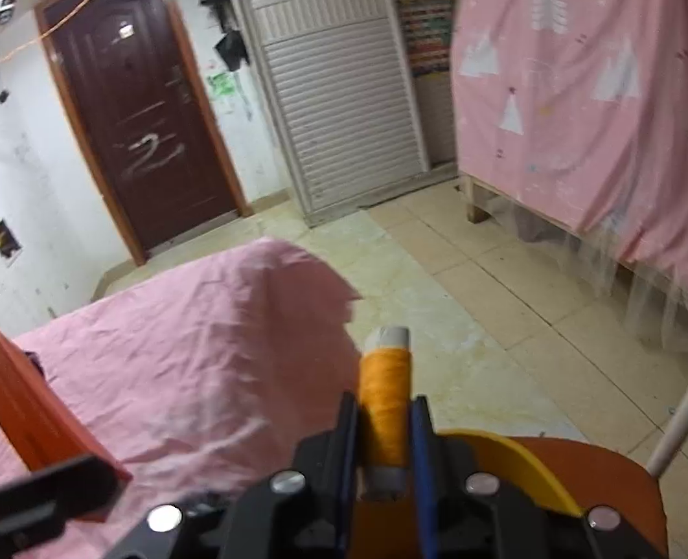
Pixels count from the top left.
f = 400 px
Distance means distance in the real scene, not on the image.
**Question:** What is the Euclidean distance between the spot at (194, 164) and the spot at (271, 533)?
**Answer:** 2.696m

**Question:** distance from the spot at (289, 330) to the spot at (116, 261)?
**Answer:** 2.670m

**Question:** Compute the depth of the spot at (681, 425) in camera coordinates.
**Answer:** 0.307m

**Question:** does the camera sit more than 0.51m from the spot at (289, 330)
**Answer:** no

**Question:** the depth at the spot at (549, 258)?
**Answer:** 1.440m

